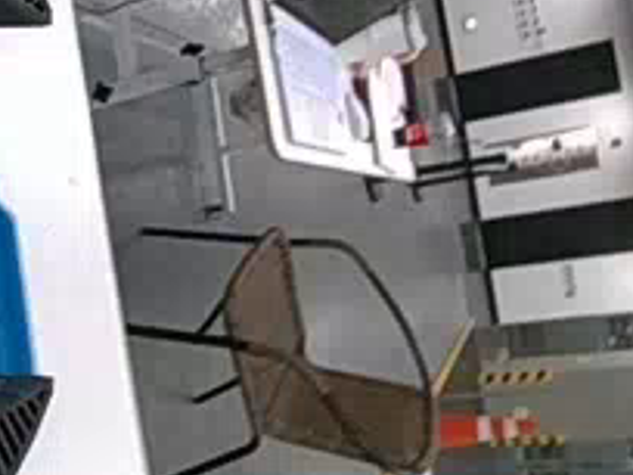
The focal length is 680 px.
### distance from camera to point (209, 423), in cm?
About 215.2 centimeters.

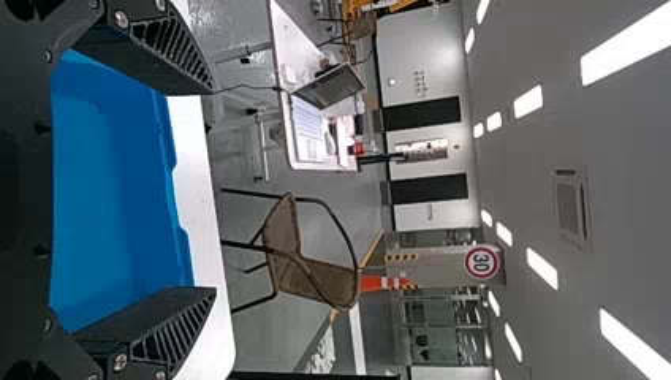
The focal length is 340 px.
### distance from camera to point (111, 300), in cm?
About 41.2 centimeters.

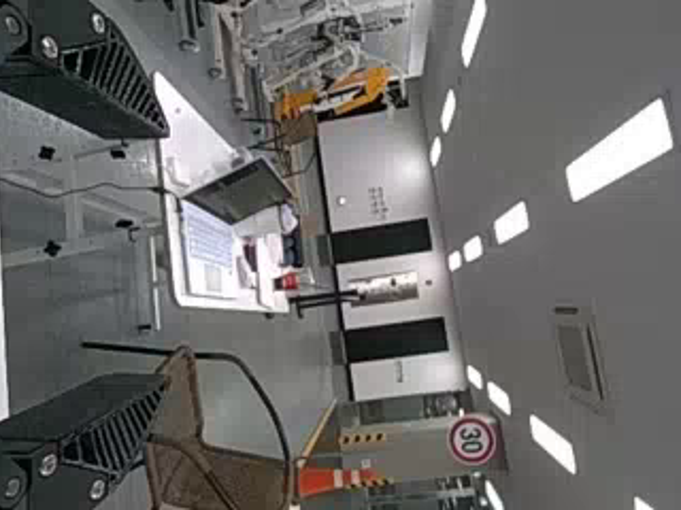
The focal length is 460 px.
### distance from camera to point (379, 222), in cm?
About 879.2 centimeters.

